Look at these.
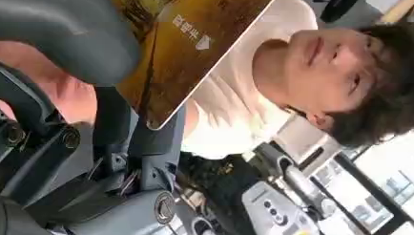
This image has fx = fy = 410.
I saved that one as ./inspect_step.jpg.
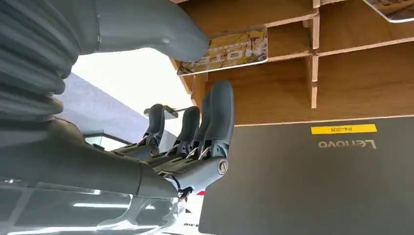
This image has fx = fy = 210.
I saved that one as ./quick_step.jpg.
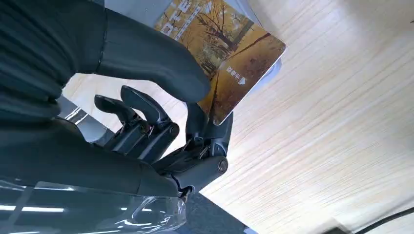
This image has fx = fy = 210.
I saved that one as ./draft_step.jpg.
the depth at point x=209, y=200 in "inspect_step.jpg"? 2.09m
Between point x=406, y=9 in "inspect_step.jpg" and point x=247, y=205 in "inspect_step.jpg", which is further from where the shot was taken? Point x=406, y=9 in "inspect_step.jpg"
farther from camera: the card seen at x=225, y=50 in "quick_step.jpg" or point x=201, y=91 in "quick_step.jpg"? Point x=201, y=91 in "quick_step.jpg"
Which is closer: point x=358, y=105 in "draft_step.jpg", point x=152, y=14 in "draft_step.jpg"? Point x=152, y=14 in "draft_step.jpg"
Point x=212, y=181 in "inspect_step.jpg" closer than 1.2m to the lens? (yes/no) No
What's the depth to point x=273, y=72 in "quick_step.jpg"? 0.20m
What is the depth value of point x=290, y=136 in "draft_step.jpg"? 0.23m
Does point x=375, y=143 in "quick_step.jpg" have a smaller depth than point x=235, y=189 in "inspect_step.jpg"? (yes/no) Yes
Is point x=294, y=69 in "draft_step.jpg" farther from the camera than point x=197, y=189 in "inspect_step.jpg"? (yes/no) No
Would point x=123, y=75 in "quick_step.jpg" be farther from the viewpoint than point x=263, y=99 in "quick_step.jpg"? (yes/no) Yes
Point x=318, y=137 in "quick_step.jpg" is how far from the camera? 0.28m
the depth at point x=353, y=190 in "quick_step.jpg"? 0.23m
